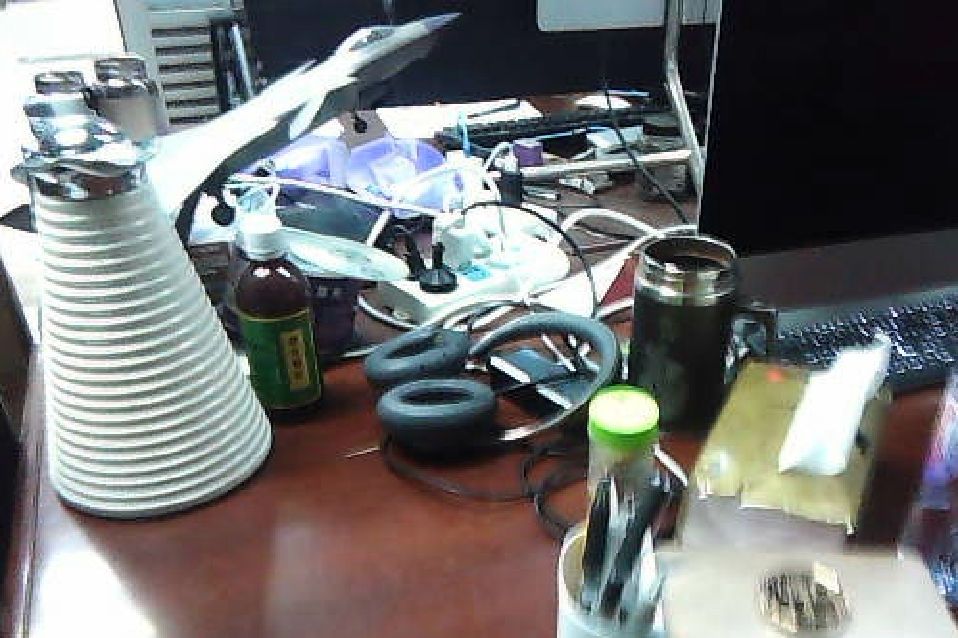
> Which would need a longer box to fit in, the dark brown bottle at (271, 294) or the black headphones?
black headphones
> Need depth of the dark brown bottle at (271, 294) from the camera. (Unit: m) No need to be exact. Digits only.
0.70
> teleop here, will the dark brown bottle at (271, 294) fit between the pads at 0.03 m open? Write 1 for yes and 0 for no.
0
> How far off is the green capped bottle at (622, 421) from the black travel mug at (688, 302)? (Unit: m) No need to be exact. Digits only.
0.12
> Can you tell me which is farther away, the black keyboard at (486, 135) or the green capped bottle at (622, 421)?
black keyboard
